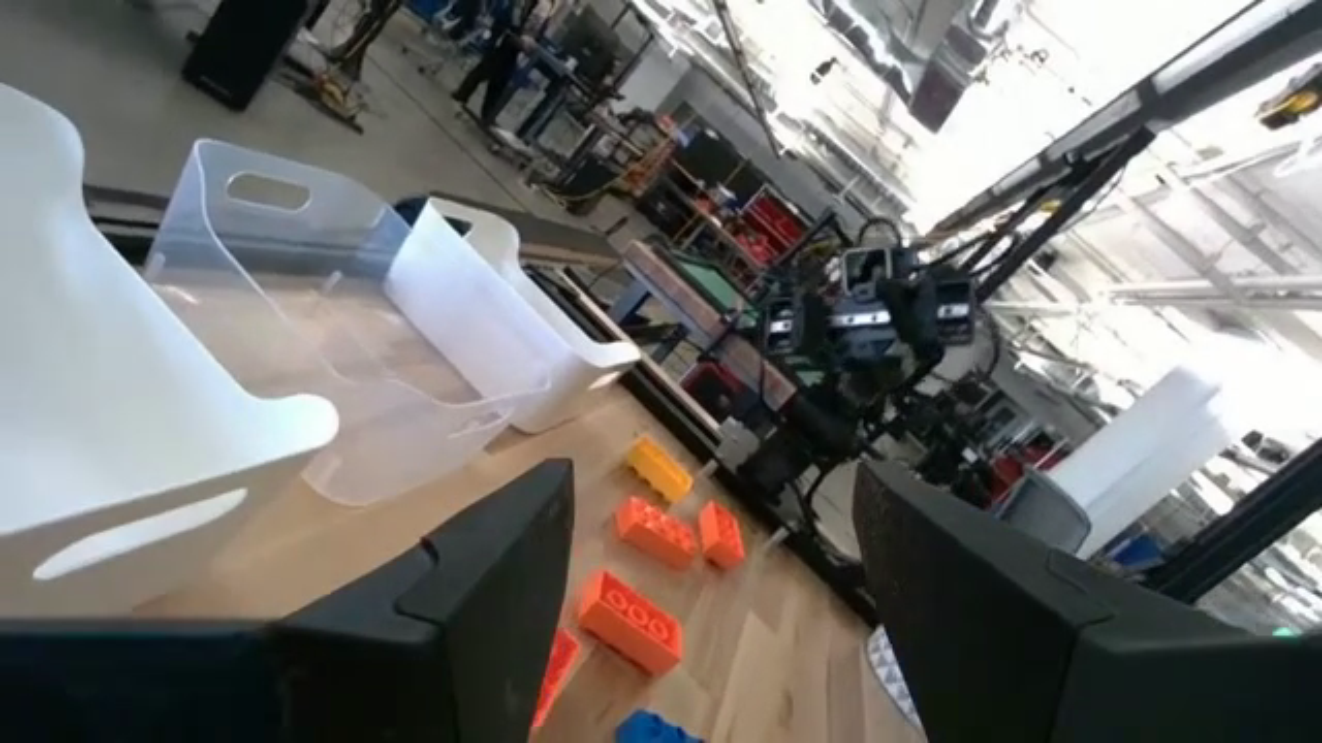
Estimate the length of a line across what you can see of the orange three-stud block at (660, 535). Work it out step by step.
Actual size ≈ 6.6 cm
Endpoints: (617, 510), (692, 554)
Apparent size = sqrt((692 - 617)^2 + (554 - 510)^2) = 87 px
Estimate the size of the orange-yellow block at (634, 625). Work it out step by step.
Actual size ≈ 6.7 cm
Endpoints: (585, 593), (680, 655)
Apparent size = sqrt((680 - 585)^2 + (655 - 593)^2) = 113 px
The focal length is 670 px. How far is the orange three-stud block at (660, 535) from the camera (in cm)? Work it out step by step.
Distance = focal length * actual size / apparent size = 670 * 6.6 / 87 = 50.8 cm
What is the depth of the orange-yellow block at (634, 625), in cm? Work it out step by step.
Distance = focal length * actual size / apparent size = 670 * 6.7 / 113 = 39.7 cm
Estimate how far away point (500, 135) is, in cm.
470.3
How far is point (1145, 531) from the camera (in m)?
3.762
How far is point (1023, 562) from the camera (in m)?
0.071
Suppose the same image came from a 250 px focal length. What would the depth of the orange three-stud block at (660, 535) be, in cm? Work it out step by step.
Distance = focal length * actual size / apparent size = 250 * 6.6 / 87 = 19.0 cm
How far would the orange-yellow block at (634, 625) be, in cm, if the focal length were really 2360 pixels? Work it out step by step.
Distance = focal length * actual size / apparent size = 2360 * 6.7 / 113 = 139.9 cm
